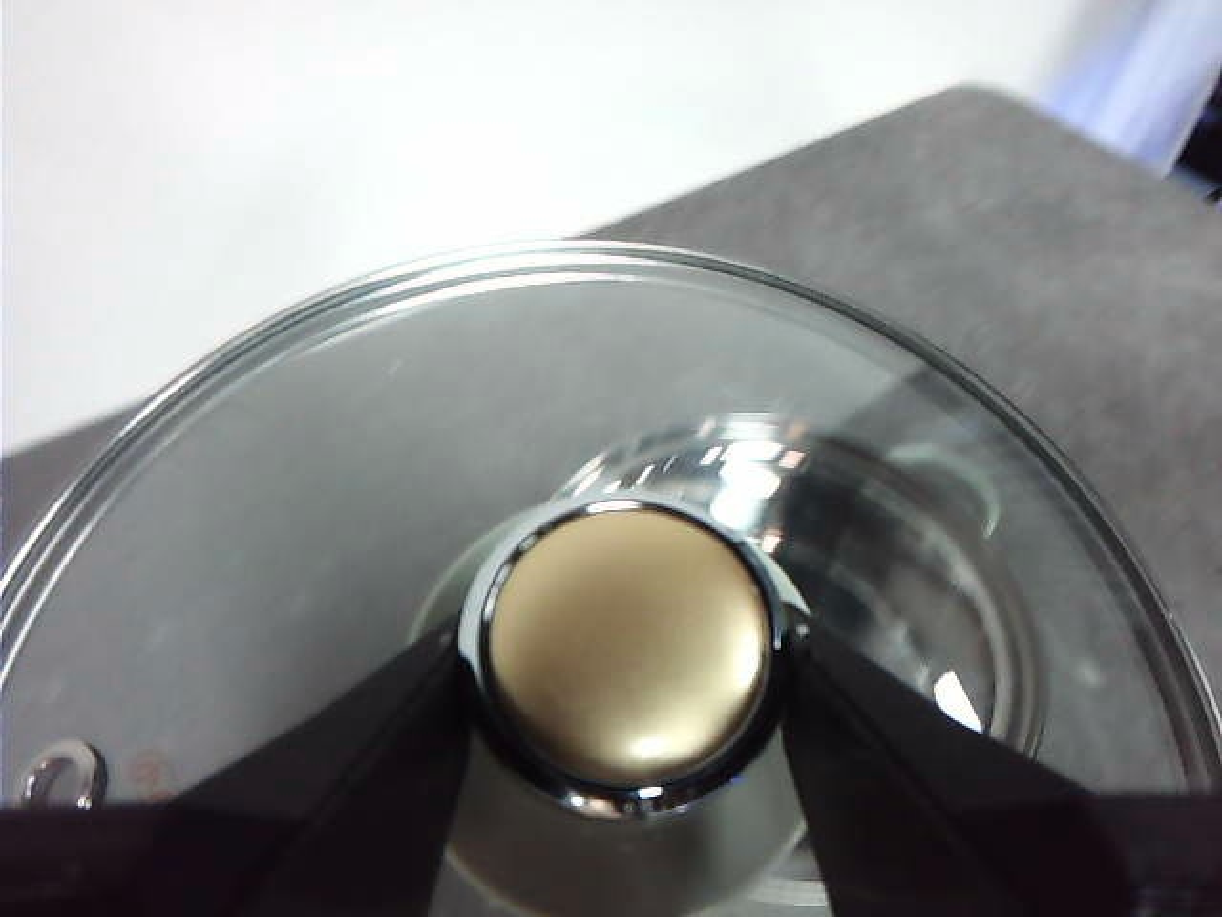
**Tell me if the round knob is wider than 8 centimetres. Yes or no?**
No.

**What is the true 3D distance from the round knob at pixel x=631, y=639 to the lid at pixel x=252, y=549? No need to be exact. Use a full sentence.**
The round knob at pixel x=631, y=639 and the lid at pixel x=252, y=549 sit about 51 centimetres from each other.

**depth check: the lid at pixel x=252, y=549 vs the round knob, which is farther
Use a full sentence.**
Comparing the round knob and the lid at pixel x=252, y=549, the more distant object is the lid.

